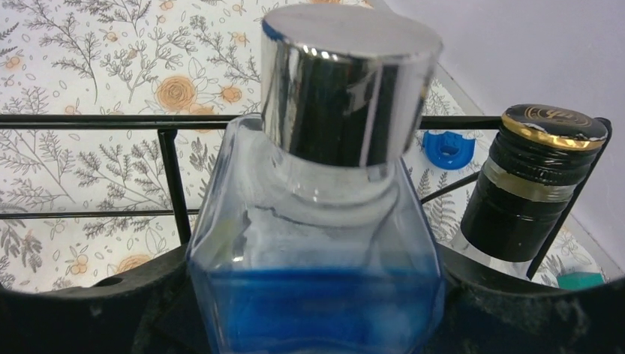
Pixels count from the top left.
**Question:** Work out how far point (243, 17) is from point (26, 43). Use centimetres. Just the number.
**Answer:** 22.2

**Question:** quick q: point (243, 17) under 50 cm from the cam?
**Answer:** yes

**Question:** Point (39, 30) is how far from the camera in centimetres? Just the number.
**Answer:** 33.7

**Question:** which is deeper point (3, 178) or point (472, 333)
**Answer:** point (3, 178)

